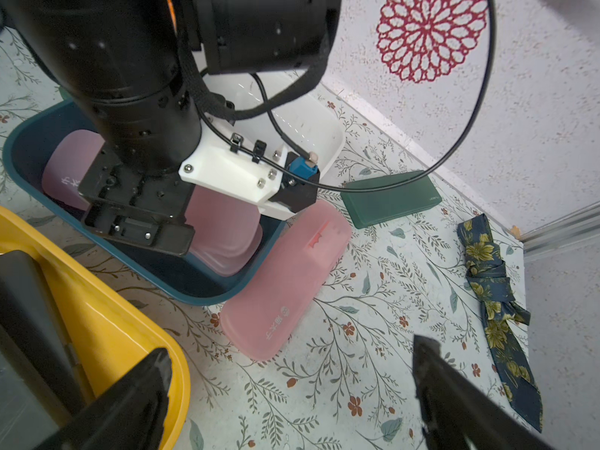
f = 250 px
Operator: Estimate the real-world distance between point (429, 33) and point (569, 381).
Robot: approx. 0.579 meters
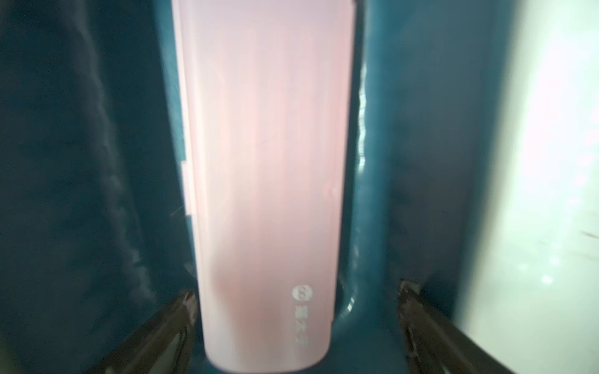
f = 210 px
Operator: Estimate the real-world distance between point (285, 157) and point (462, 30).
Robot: approx. 0.077 meters
